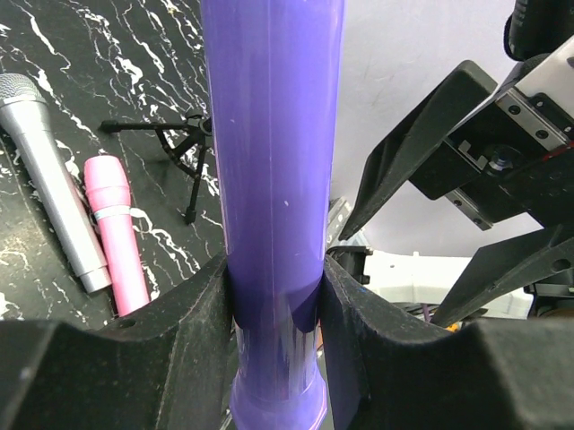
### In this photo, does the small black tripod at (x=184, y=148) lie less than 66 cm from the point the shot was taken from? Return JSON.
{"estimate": true}

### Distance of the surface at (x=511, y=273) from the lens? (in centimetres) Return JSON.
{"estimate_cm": 20.8}

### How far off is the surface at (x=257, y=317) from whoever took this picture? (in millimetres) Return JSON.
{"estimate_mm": 113}

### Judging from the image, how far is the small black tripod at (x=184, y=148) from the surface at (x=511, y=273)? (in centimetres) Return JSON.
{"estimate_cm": 39.3}

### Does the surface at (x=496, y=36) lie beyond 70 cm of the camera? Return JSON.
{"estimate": false}

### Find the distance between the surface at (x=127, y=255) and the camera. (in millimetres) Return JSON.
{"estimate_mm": 379}

